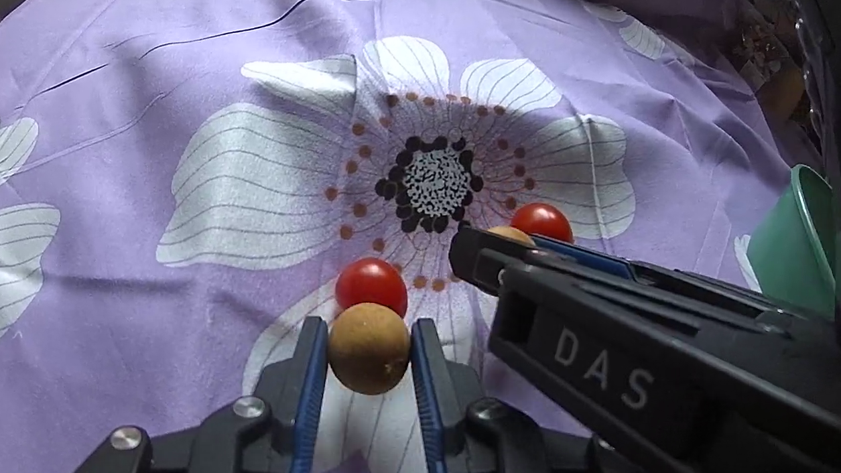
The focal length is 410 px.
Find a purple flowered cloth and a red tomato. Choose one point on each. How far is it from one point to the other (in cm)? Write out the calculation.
Purple flowered cloth: at (117, 70), depth: about 21.0 cm
Red tomato: at (370, 283), depth: about 13.6 cm
Gap across the image: about 20.0 cm
Depth gap = 21.0 - 13.6 = 7.4 cm
Straight-line distance = sqrt(gap across the image^2 + depth gap^2) = sqrt(20.0^2 + 7.4^2) = 21.3 cm
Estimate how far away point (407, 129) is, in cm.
18.2
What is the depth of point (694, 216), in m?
0.184
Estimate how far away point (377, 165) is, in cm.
17.4
